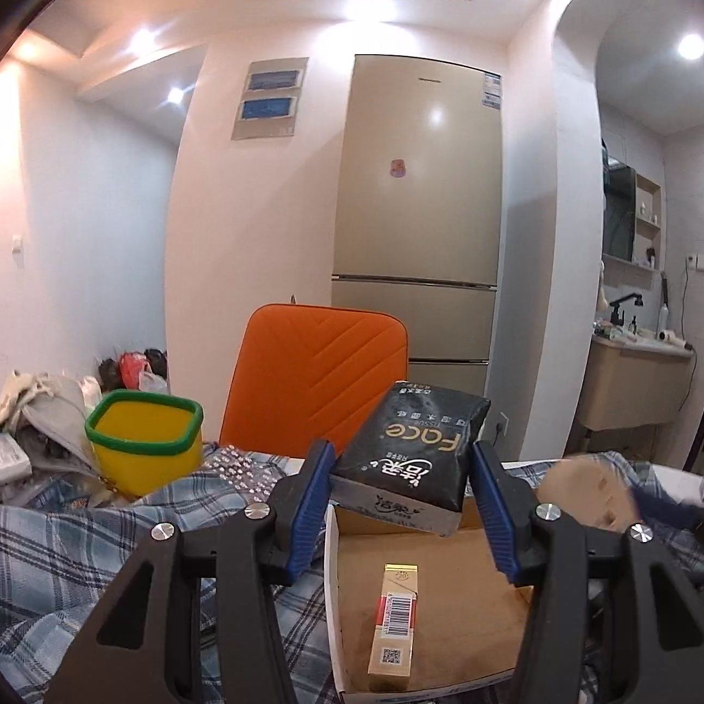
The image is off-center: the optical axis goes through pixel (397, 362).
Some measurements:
- Assuming the axes x right, y down, z forward, what is the location of the black tissue pack in centimeters relative to the camera?
= [0.2, 3.4, 10.4]
